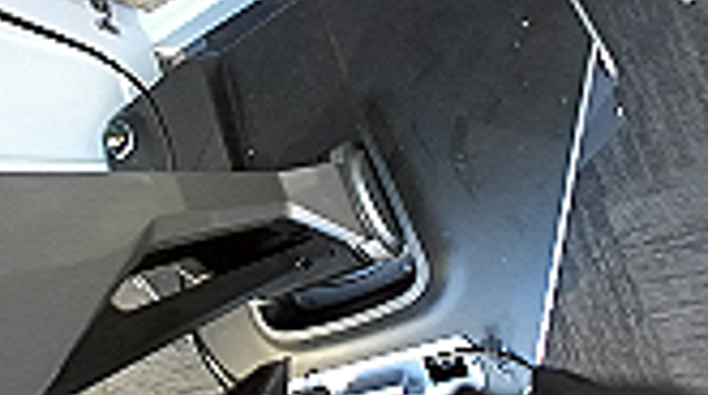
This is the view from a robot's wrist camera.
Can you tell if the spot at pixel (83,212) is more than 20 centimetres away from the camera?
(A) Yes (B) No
B
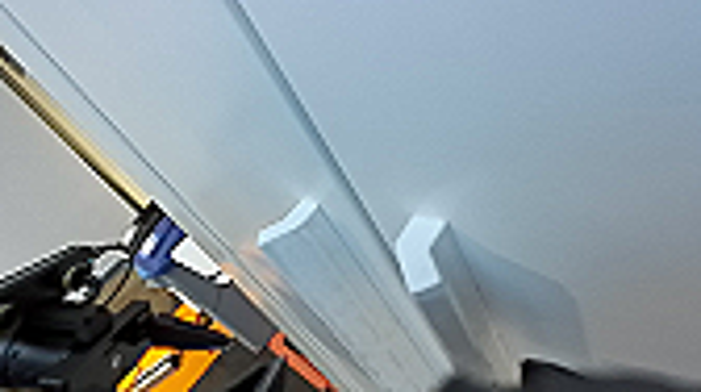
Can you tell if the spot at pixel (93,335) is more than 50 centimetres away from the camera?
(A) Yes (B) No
B
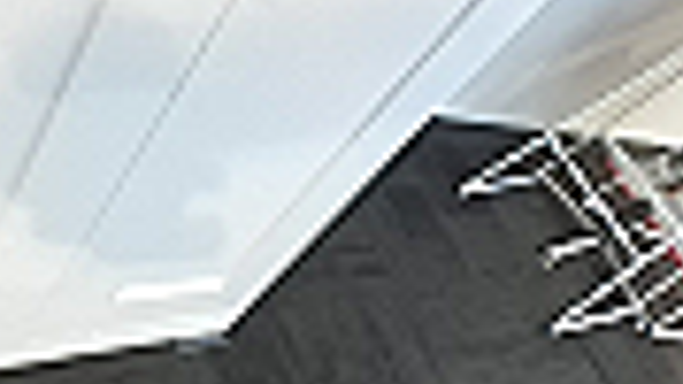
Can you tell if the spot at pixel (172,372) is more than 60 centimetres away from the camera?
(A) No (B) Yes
B
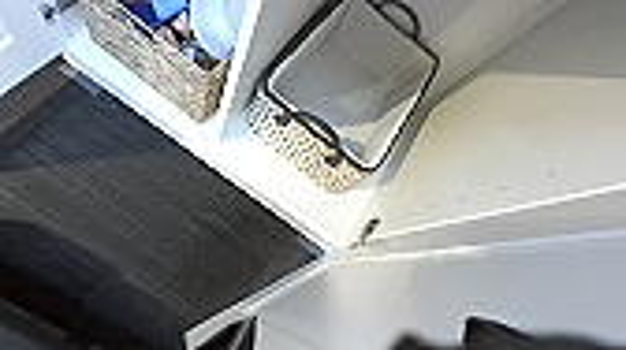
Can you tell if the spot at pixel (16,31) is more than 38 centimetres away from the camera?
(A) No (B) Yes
B
